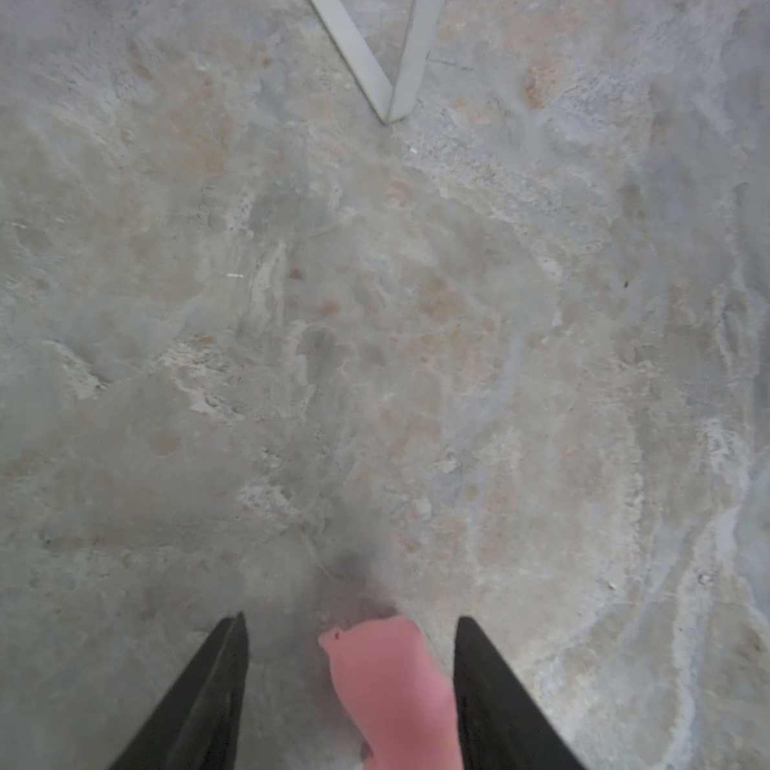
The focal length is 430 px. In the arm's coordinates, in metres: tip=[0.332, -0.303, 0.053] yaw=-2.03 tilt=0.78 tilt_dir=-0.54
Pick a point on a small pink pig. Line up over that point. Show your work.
Small pink pig: at (393, 687)
Spot straight below the gripper: (338, 605)
Gap right in the image ≈ 0.015 m
Gap up in the image ≈ -0.018 m
Image right, in the arm's axes = (cos(yaw), sin(yaw)) = (cos(-2.03), sin(-2.03)) = (-0.443, -0.896)
Image up, in the arm's axes = (-sin(yaw), cos(yaw)) = (0.896, -0.443)
Move = gap right · image right + gap up · image up = 0.015 · (-0.443, -0.896) + (-0.018) · (0.896, -0.443) = (-0.023, -0.005) m
Target = tip + move = (0.332, -0.303) + (-0.023, -0.005) = (0.309, -0.308) m
Length of the move = √((-0.023)² + (-0.005)²) = 0.024 m
Lined up to begin with (within 0.02 m)? 0.024 ≥ 0.02, so no
